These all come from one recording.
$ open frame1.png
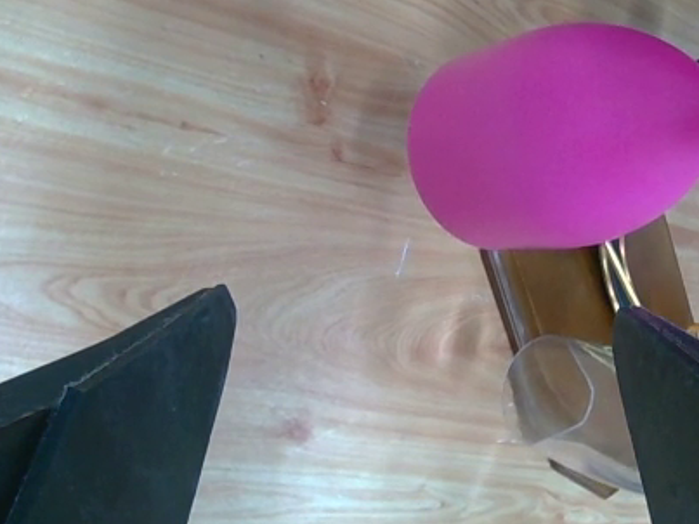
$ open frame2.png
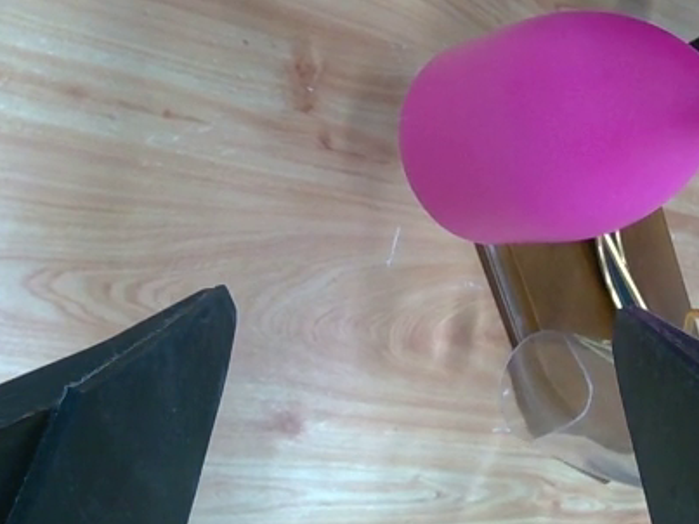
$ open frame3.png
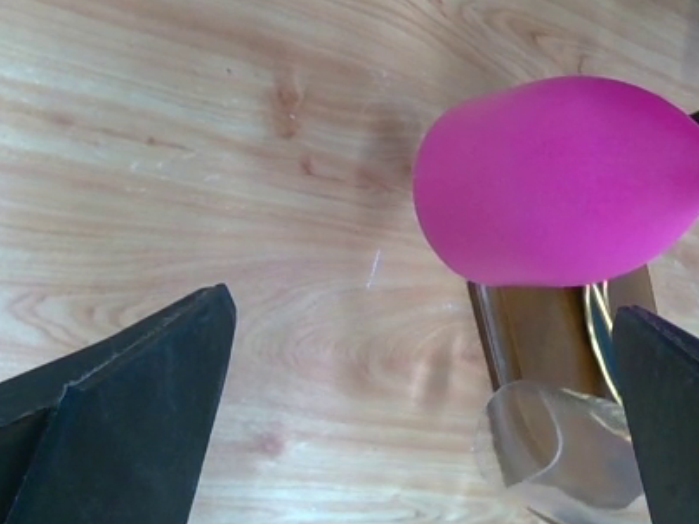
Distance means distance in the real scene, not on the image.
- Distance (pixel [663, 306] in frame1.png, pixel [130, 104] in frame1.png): 33.8 cm
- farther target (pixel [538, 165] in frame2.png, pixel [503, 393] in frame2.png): Pixel [503, 393] in frame2.png
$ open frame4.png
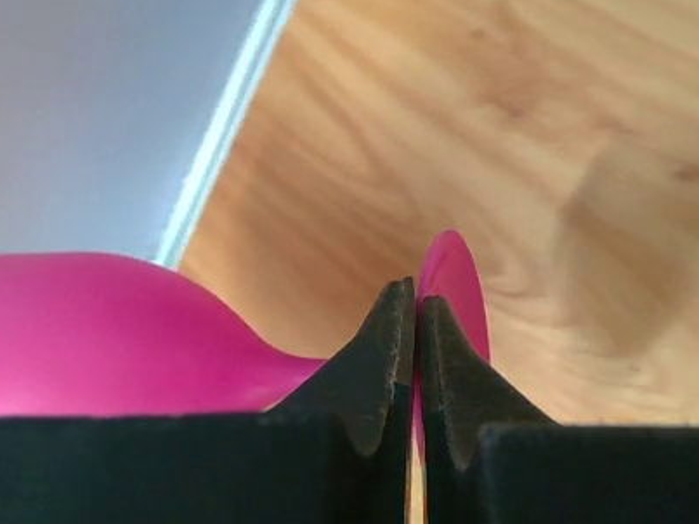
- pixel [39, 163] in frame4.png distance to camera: 33.3 cm
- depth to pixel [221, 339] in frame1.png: 14.6 cm
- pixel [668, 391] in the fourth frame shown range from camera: 22.1 cm
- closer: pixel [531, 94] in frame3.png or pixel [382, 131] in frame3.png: Pixel [531, 94] in frame3.png
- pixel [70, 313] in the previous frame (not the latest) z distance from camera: 31.2 cm
